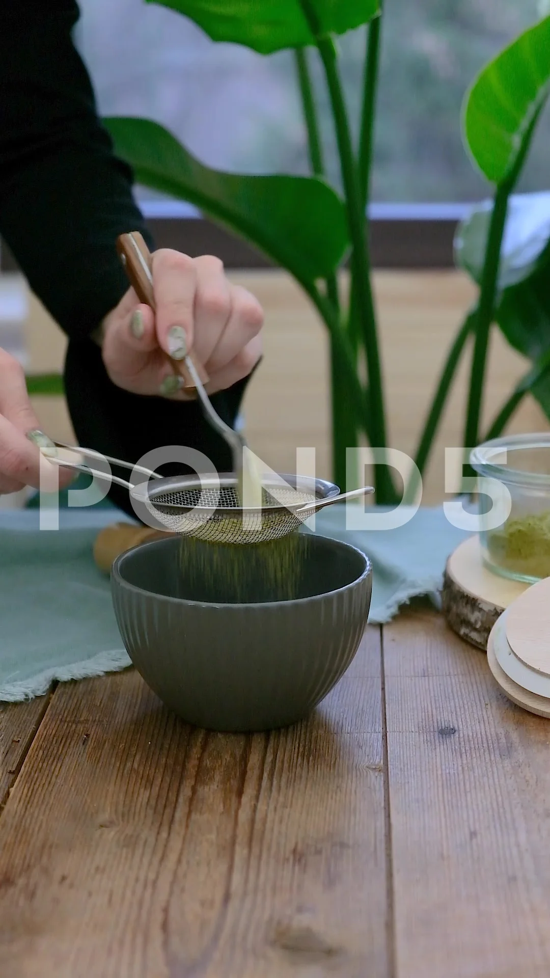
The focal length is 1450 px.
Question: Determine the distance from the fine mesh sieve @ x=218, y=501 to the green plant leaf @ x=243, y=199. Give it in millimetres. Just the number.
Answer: 364

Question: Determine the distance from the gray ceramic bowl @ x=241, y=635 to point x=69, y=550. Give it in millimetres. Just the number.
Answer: 271

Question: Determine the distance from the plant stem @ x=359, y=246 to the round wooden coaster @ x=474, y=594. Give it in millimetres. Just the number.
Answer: 377

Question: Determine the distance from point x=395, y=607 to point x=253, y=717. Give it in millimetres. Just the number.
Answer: 162

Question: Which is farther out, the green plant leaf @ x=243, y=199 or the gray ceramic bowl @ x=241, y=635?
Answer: green plant leaf

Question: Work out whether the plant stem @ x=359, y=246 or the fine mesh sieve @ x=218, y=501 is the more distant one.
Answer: plant stem

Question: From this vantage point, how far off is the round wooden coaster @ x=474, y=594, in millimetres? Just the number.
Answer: 772

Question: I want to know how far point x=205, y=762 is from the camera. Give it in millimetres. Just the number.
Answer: 659

